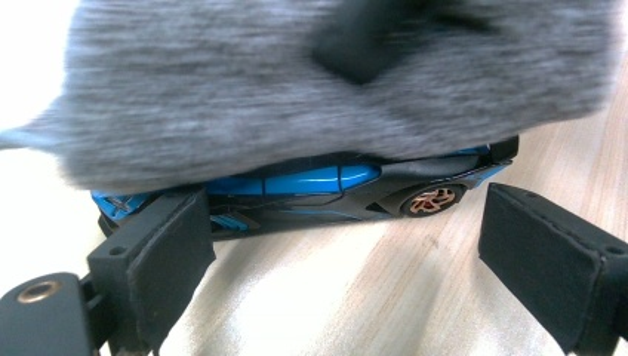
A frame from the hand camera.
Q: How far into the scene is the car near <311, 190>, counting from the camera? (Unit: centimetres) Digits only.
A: 10.5
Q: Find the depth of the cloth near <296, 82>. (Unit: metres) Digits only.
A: 0.086
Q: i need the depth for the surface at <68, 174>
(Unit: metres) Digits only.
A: 0.081
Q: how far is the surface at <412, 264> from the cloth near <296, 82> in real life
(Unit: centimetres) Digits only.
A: 7.7
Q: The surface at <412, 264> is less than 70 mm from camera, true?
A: Nope.
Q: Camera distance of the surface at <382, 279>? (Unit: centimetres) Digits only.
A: 11.3
